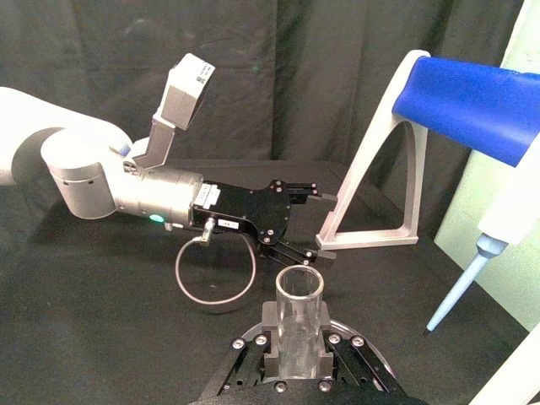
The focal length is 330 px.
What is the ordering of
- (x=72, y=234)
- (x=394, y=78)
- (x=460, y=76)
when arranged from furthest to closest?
(x=72, y=234) > (x=394, y=78) > (x=460, y=76)

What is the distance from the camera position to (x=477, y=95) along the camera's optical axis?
30.2 centimetres

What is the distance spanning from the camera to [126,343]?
0.33 metres

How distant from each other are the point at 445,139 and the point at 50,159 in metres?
0.82

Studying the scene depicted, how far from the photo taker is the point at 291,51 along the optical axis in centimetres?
69.9

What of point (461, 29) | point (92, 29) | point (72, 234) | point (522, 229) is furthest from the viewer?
point (461, 29)

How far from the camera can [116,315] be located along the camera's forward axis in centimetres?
35.3

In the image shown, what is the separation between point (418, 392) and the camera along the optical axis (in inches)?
12.33

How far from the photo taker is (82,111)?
0.70m

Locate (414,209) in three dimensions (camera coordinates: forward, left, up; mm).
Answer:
(504, -221, -10)

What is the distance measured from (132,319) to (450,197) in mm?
835

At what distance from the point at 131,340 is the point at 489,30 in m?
0.86

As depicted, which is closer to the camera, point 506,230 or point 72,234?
point 506,230

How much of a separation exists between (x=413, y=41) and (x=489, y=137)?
1.738 ft

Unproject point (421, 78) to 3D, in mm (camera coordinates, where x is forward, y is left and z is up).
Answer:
(378, -174, 143)

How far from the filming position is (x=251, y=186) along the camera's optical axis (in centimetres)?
67.8

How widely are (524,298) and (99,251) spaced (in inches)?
33.01

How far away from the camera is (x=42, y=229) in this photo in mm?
472

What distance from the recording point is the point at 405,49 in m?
0.71

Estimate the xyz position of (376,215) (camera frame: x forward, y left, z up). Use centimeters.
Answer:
(60.3, -19.5, -2.2)

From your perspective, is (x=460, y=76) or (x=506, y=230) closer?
(x=506, y=230)

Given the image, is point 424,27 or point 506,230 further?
point 424,27

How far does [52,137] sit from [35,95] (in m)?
0.47
